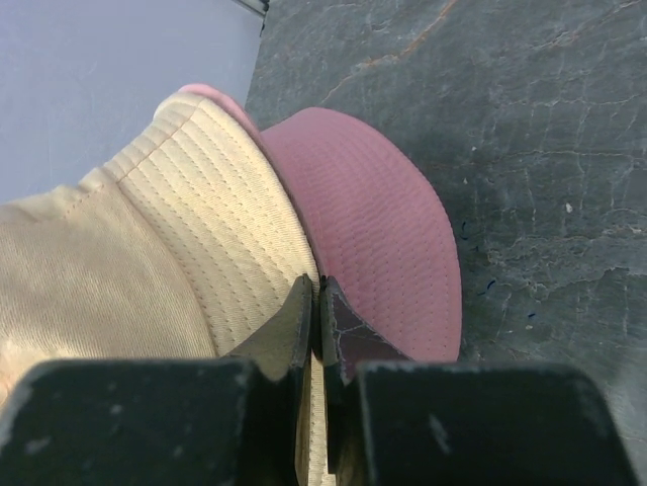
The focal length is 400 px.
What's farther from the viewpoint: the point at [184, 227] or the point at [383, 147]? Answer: point at [383, 147]
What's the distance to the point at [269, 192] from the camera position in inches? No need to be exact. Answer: 6
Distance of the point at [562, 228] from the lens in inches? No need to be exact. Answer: 9
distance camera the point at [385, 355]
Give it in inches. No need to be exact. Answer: 3
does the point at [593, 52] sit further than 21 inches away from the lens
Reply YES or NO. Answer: NO
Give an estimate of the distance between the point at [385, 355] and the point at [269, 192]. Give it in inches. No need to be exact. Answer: 3
